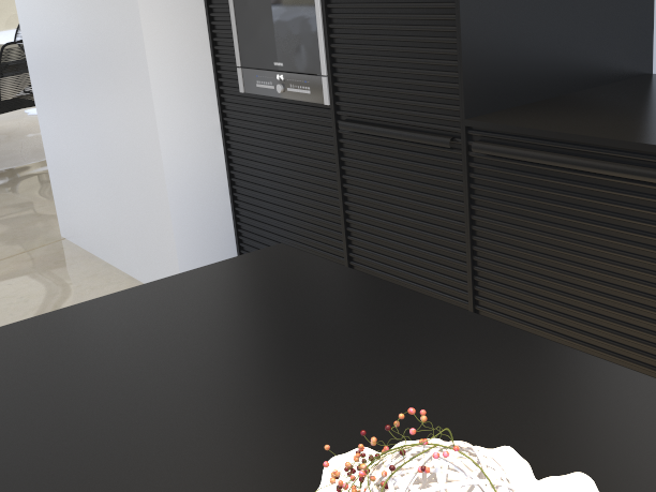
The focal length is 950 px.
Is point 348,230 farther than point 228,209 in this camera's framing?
No

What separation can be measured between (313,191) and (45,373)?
2193 millimetres

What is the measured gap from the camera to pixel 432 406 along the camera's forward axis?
1.07 meters

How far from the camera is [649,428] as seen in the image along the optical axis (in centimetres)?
99

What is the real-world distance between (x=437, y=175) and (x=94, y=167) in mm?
2084

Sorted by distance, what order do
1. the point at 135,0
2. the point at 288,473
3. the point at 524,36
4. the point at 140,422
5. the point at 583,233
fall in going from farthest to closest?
the point at 135,0, the point at 524,36, the point at 583,233, the point at 140,422, the point at 288,473

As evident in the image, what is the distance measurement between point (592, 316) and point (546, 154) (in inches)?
17.0

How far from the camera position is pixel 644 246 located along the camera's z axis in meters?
2.26

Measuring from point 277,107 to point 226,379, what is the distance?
7.76 ft

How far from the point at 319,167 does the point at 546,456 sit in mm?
2435

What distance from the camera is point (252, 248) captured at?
3.87 meters

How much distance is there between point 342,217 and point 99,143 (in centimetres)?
148

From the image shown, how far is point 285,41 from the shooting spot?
10.8ft

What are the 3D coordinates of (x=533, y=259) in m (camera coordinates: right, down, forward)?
(0.56, 0.04, 2.58)

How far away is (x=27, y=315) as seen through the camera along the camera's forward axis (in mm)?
3954

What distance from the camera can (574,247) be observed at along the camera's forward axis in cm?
245

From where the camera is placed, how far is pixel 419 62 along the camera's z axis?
275 centimetres

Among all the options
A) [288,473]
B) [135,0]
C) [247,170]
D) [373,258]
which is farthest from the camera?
[247,170]

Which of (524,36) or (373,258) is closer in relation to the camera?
(524,36)

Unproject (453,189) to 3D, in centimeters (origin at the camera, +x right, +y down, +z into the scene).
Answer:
(37, -16, 277)

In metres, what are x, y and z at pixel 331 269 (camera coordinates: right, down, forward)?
(0.01, 0.04, 1.55)

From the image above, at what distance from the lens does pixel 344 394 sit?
112 cm

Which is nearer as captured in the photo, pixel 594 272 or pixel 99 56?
pixel 594 272
